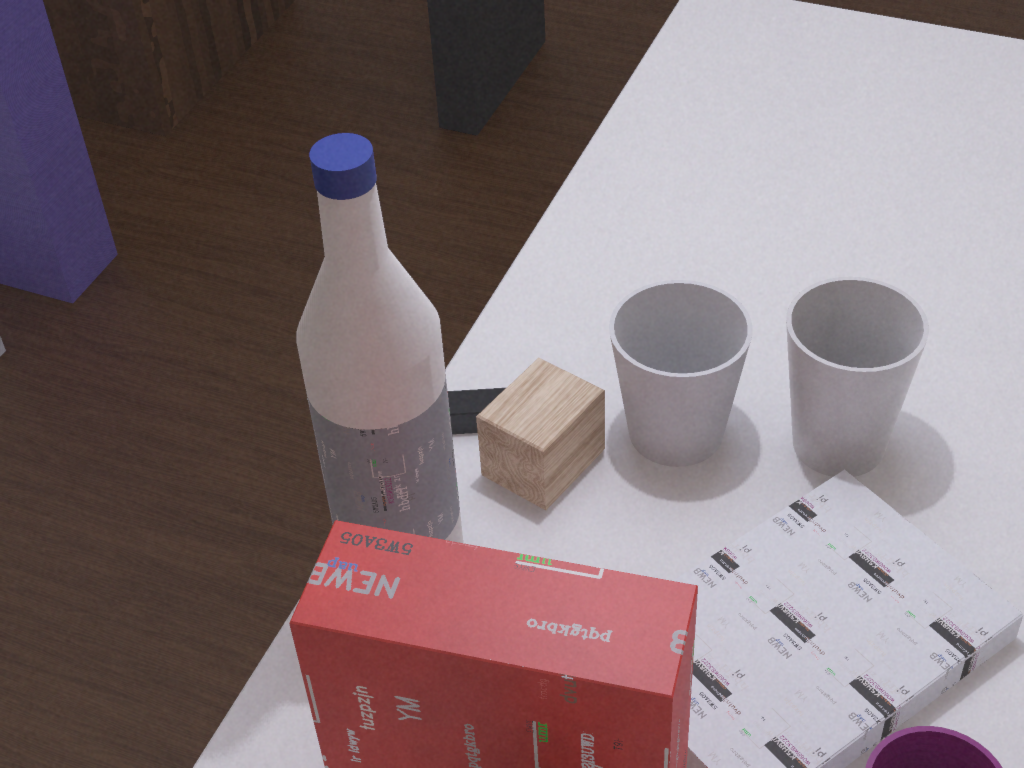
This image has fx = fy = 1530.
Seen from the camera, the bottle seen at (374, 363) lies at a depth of 31 inches.
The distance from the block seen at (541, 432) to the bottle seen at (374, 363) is 7 inches.
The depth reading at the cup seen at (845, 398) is 36 inches.
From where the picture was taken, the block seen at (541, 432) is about 36 inches away.
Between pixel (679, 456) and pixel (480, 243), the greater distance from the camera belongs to pixel (480, 243).
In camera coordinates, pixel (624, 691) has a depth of 25 inches.
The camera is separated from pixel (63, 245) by 91 inches.
